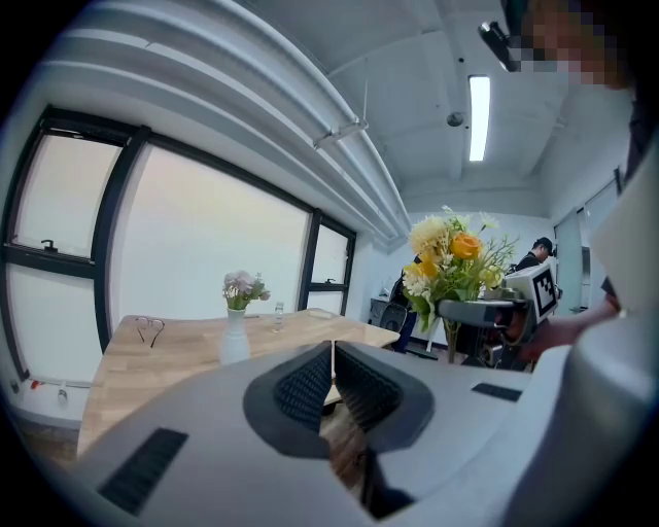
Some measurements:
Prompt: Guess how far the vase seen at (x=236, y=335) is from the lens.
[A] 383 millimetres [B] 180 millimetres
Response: A

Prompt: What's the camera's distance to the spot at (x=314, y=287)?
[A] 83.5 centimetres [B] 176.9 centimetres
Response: B

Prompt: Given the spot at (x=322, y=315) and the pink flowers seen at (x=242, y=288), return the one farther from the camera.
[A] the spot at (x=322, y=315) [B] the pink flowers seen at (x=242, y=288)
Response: A

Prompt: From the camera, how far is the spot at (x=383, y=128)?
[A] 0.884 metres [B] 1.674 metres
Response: B

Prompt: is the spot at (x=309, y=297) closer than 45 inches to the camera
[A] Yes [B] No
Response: B

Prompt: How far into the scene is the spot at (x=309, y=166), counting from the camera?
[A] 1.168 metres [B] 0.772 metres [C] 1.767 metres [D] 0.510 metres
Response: A

